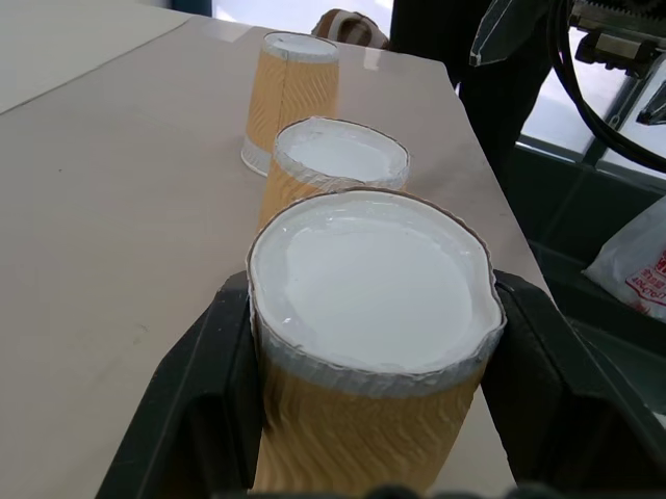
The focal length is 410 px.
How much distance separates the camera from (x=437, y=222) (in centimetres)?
9.4

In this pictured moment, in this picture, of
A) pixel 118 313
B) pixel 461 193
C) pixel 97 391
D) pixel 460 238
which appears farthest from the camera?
pixel 461 193

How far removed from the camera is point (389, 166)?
158mm

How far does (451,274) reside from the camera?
83 millimetres

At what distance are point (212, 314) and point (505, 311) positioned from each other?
5.5 centimetres

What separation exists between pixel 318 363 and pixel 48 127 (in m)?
0.337

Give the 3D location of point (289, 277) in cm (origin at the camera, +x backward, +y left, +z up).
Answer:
(-7.8, 0.8, -0.5)

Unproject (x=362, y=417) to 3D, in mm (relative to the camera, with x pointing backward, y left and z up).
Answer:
(-68, -5, -28)

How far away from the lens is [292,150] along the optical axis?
0.155m

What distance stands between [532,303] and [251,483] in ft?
0.195

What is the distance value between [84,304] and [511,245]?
252 mm

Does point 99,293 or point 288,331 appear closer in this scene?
point 288,331

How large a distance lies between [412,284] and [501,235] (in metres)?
0.229

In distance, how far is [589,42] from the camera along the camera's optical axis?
19.7 cm

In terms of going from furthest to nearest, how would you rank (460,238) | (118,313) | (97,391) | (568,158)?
(568,158), (118,313), (97,391), (460,238)

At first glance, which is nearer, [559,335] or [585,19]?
[559,335]

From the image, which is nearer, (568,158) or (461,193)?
(461,193)

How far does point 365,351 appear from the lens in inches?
2.61

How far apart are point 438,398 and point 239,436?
3.3 centimetres

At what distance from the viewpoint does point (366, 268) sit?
0.083 m

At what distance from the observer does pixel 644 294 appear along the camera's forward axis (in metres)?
1.111

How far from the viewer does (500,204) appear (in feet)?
1.054

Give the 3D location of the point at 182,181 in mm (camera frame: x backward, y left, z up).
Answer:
(-274, 101, 47)
